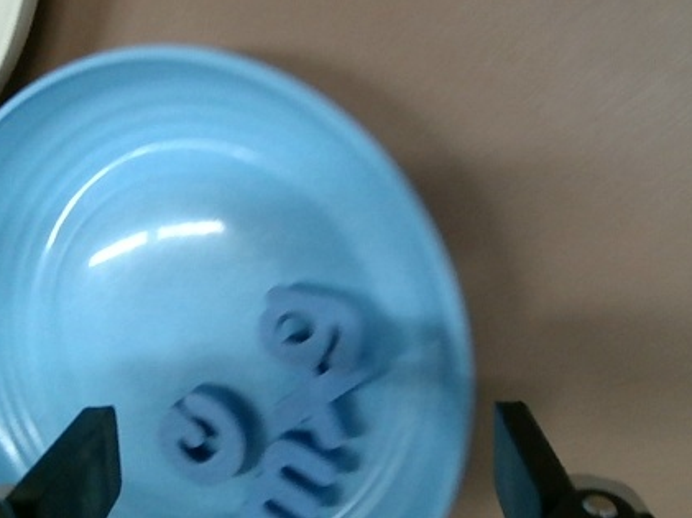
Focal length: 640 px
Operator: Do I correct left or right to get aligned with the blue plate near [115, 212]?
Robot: left
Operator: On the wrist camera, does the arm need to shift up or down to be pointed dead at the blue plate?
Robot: up
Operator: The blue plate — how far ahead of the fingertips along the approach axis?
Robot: 7.0 centimetres
